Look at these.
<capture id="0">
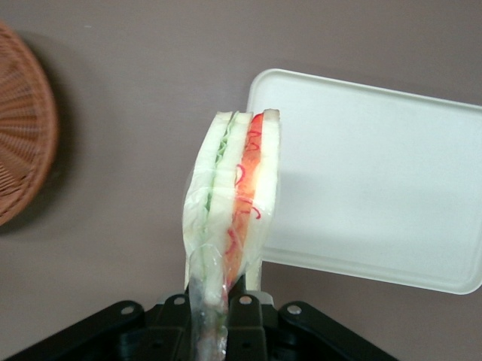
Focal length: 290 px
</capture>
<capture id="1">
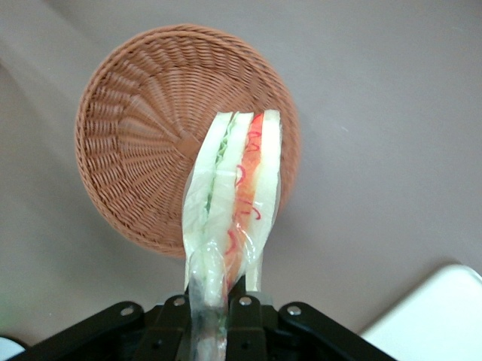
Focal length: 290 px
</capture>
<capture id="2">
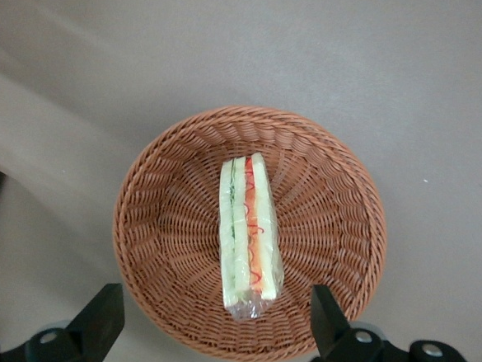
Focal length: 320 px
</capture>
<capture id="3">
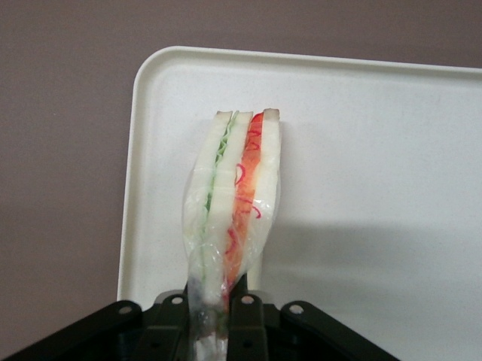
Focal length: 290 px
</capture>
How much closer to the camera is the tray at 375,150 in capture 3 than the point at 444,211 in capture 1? 0.177 metres
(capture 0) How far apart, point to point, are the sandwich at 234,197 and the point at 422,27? Around 0.414 metres
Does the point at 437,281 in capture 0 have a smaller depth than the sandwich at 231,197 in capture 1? No
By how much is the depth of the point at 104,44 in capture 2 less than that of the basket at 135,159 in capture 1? 0.057 metres
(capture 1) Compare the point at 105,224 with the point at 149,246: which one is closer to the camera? The point at 149,246
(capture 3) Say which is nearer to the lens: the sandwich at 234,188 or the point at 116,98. The sandwich at 234,188
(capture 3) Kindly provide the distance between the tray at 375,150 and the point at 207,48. Around 0.153 metres
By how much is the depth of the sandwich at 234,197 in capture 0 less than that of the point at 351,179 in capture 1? 0.259 metres
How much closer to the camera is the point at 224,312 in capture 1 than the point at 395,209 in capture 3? 0.103 metres
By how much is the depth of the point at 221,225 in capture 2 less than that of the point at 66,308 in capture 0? 0.128 metres
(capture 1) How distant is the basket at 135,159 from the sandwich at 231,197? Around 0.307 metres
